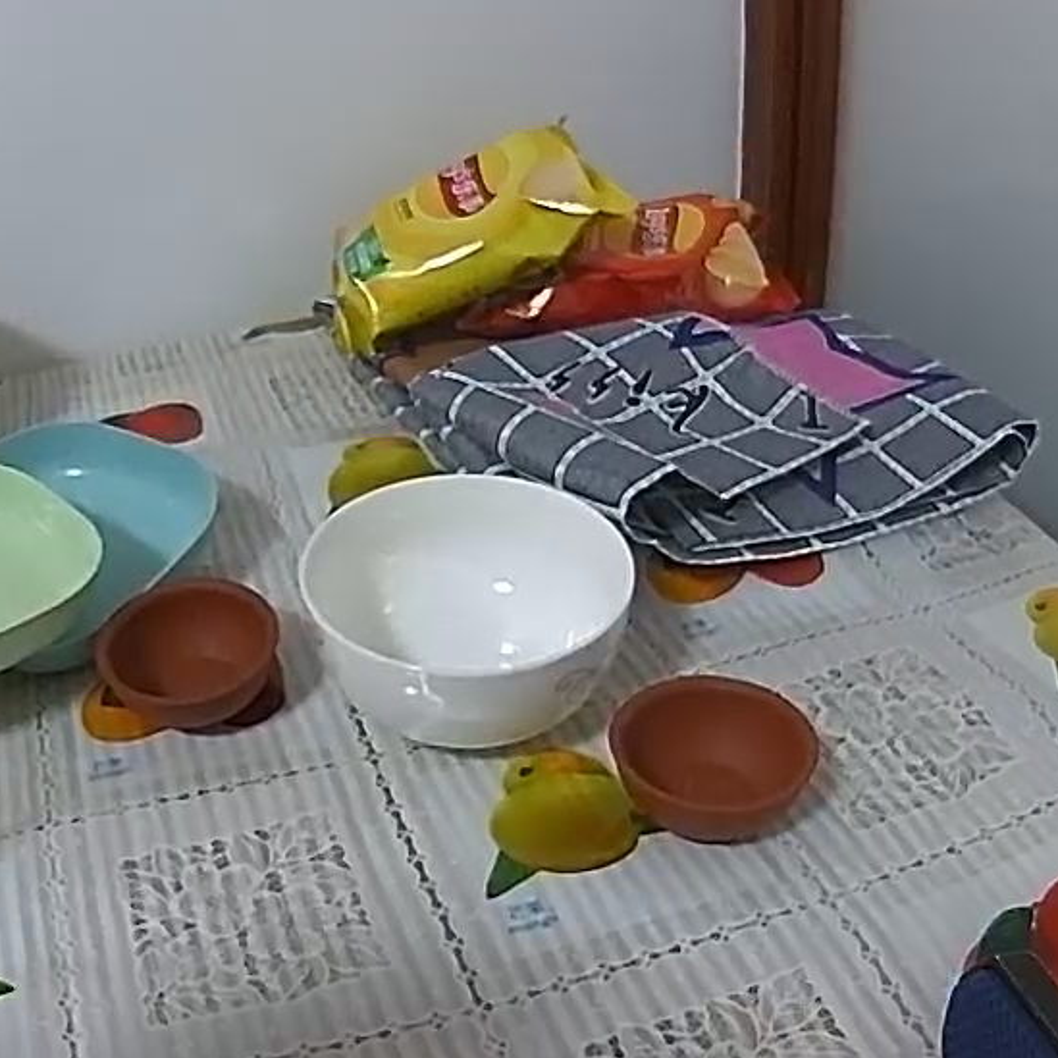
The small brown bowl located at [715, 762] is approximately 7.0 centimetres in width.
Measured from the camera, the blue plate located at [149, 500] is 54.6 centimetres away.
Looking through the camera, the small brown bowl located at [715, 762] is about 41.0 centimetres away.
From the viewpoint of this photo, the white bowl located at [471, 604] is 47.1 centimetres away.
